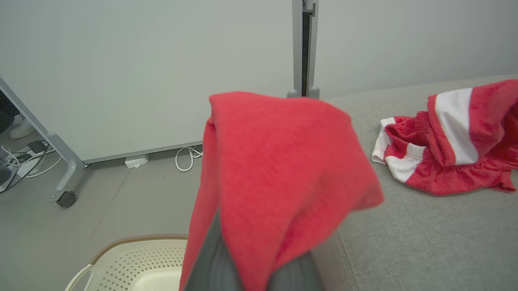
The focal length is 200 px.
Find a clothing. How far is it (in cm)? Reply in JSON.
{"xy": [446, 148], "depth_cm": 19.7}
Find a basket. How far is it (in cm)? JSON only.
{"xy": [137, 264], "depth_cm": 49.2}
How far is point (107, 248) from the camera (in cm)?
43.2
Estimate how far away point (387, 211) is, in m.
0.217
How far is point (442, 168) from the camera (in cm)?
20.9
